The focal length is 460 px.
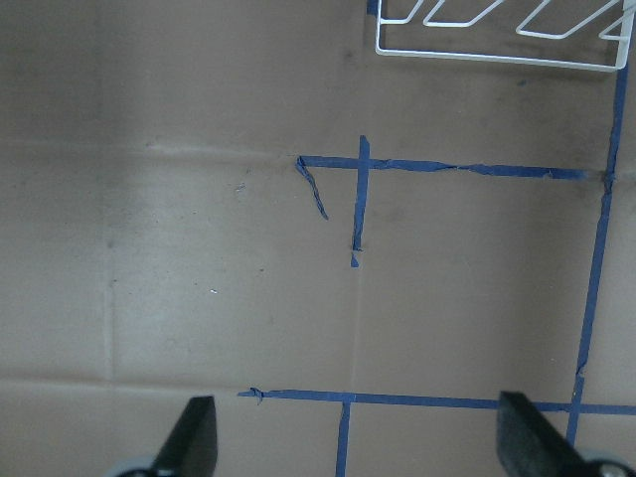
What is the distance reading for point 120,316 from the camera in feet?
1.533

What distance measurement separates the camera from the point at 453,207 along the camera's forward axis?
448 millimetres

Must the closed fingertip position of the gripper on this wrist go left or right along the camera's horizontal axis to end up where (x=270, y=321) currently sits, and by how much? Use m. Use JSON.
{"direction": "left", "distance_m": 0.062}

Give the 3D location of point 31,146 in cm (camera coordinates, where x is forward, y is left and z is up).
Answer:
(44.1, 27.7, 8.8)

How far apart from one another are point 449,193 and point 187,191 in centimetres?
25.3

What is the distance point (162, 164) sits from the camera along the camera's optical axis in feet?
1.455

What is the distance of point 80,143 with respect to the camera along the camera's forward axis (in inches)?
17.34

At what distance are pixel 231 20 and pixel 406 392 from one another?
401mm

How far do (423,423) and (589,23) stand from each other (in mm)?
419

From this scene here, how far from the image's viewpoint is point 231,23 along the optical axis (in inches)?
16.67

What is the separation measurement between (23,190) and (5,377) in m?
0.198

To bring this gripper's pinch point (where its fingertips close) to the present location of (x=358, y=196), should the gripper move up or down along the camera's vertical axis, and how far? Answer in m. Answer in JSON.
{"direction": "up", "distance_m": 0.098}

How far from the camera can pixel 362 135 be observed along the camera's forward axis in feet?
1.437

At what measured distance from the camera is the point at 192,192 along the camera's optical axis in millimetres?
447

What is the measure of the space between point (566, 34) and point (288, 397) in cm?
44.0

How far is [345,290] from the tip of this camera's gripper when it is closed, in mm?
301

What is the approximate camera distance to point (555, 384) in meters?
0.475

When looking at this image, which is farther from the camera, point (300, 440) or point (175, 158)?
point (300, 440)

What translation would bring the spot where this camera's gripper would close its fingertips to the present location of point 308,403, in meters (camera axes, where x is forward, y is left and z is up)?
(0.320, 0.024, -0.114)

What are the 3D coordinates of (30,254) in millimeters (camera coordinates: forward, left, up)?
(458, 288, -16)

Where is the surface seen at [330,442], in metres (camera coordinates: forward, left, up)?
(0.487, -0.011, -0.215)

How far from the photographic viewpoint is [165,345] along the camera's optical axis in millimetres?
472

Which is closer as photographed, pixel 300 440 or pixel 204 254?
pixel 204 254

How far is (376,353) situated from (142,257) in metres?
0.253
